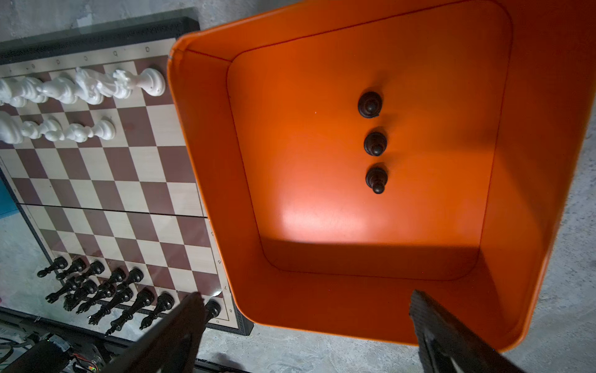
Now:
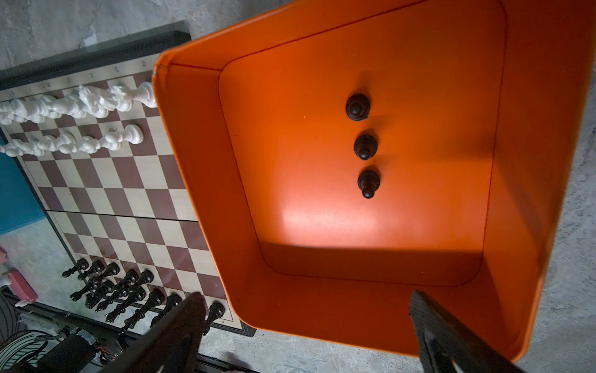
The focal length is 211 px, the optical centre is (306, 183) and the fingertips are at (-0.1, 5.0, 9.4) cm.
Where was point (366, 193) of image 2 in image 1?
[376, 188]
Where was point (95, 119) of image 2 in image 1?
[87, 105]
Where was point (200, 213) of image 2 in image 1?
[209, 206]
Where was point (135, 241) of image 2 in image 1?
[125, 238]
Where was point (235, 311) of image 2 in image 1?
[240, 308]
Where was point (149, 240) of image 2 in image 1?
[141, 236]
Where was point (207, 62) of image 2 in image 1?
[220, 52]
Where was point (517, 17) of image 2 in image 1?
[523, 26]
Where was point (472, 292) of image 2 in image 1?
[469, 285]
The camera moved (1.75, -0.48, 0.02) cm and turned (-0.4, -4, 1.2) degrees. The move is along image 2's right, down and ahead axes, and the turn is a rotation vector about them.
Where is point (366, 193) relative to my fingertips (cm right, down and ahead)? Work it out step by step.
Same point in image 1: (376, 188)
Lens distortion: small
With the camera's turn undone = (376, 188) rotated by (0.4, 4, -1.2) degrees = (393, 185)
Disparity in x = 393 - 366 = 27 px
Pixels from centre = 393 - 306 = 87 px
Depth = (focal length * move right - pixels from centre * move ahead) / disparity = (211 * 1.75 - 87 * 0.02) / 27 = (369.25 - 1.74) / 27 = 367.51 / 27 = 13.6 cm
Right of the camera = (x - centre x) * depth / focal length = (366 - 306) * 13.6 / 211 = 3.9 cm
Down from the camera = (y - centre y) * depth / focal length = (193 - 183) * 13.6 / 211 = 0.6 cm
From the fingertips = (right, down, depth) - fingertips = (3.9, 0.6, 13.6) - (-0.1, 5.0, 9.4) = (4.0, -4.4, 4.2) cm
Is that point where the fingertips would close? no
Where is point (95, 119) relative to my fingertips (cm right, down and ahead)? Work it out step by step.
Same point in image 1: (87, 105)
Lens distortion: small
With the camera's turn undone = (87, 105) rotated by (0.4, 4, -1.2) degrees = (114, 113)
Disparity in x = 114 - 95 = 19 px
Pixels from centre = 114 - 306 = -192 px
Depth = (focal length * move right - pixels from centre * move ahead) / disparity = (211 * 1.75 - (-192) * 0.02) / 19 = (369.25 - (-3.84)) / 19 = 373.09 / 19 = 19.6 cm
Right of the camera: about -19.7 cm
Down from the camera: about -5.6 cm
From the fingertips = (right, down, depth) - fingertips = (-19.7, -5.6, 19.6) - (-0.1, 5.0, 9.4) = (-19.6, -10.6, 10.2) cm
Is that point where the fingertips would close? no
